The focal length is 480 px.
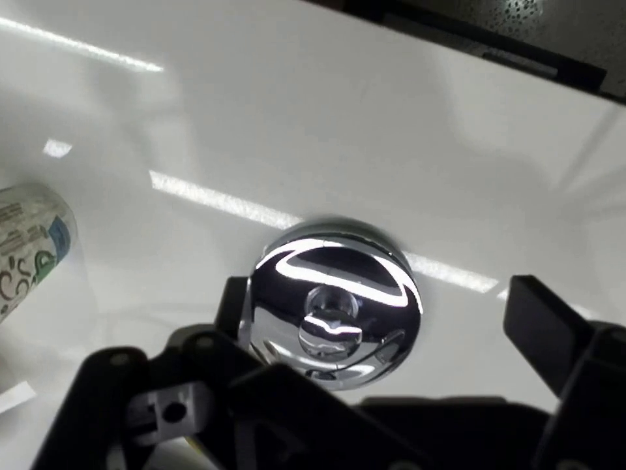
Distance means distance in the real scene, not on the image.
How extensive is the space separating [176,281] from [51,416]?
0.186m

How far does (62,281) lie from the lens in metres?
0.364

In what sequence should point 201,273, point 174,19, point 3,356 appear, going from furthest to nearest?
1. point 3,356
2. point 201,273
3. point 174,19

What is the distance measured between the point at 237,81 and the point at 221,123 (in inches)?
1.12

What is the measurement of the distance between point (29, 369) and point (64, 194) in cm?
16.7

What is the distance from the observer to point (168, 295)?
36.1 cm

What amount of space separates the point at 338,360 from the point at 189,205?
15.5 cm

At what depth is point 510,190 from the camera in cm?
31.6

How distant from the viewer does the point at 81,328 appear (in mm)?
378

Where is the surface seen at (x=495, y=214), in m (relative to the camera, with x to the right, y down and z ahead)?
(0.120, -0.014, 0.322)

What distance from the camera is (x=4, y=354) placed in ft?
1.286

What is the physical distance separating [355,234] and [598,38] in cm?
105.2

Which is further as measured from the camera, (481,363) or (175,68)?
(481,363)

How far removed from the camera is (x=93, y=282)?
36.2cm

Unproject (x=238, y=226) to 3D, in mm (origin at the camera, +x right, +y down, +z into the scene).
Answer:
(-53, -6, 337)

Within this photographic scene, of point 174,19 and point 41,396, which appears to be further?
point 41,396

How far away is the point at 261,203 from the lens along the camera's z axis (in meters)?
0.330

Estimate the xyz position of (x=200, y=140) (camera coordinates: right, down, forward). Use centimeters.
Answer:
(-7.5, -6.3, 31.7)

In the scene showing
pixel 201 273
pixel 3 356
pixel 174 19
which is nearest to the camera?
pixel 174 19

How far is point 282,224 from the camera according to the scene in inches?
13.17

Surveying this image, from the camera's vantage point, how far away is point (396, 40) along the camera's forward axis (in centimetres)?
28.8

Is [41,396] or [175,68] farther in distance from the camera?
[41,396]

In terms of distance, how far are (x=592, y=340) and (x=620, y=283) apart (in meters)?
0.252
